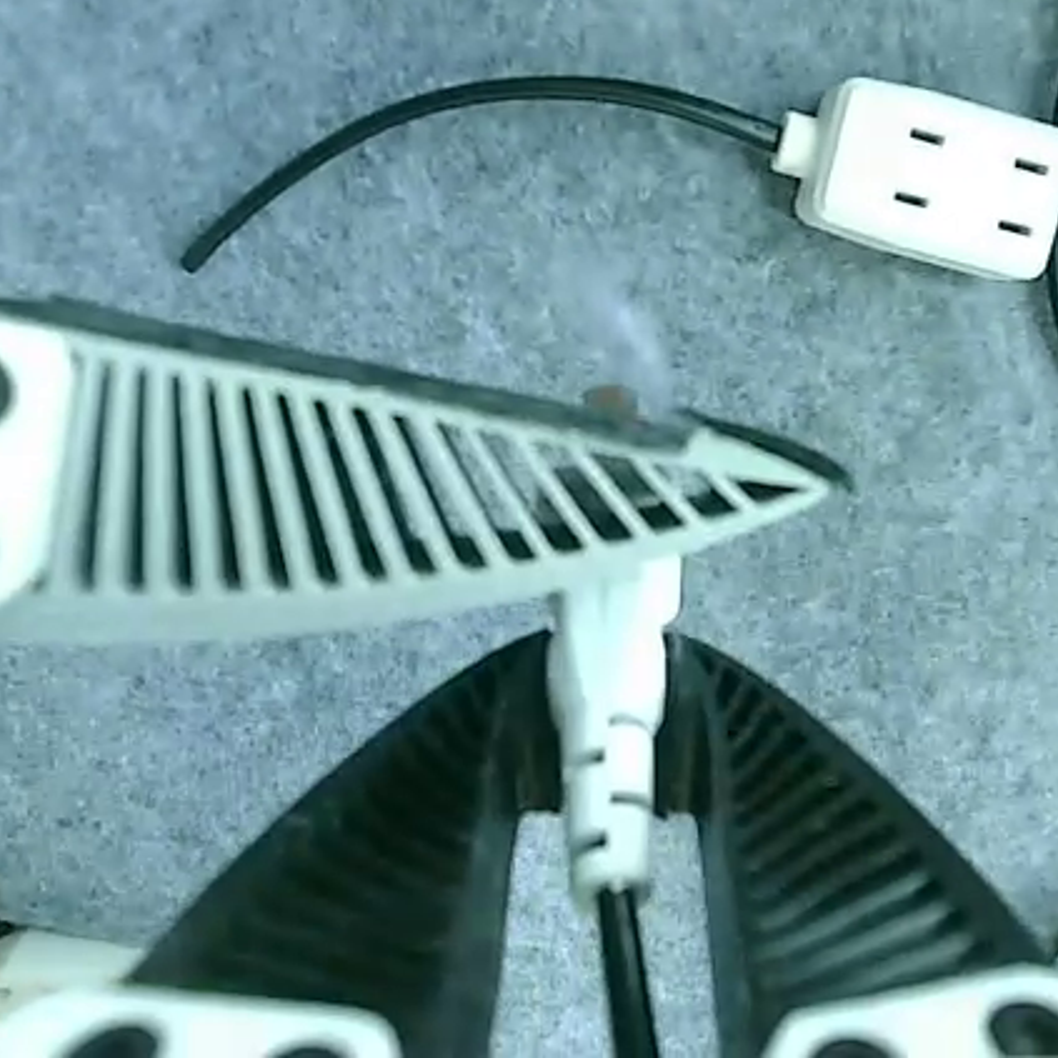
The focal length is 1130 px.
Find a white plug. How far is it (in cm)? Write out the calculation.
Pixel: (944, 181)
Opposite edges: (898, 254), (943, 95)
Span in the image = sqrt((943 - 898)^2 + (254 - 95)^2) = 165 px
Actual span: about 3.1 cm
Distance = focal length * actual span / span in the image = 1130 * 3.1 / 165 = 21.2 cm
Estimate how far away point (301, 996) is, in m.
0.076
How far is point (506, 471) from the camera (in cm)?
9.7
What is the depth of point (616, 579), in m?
0.108
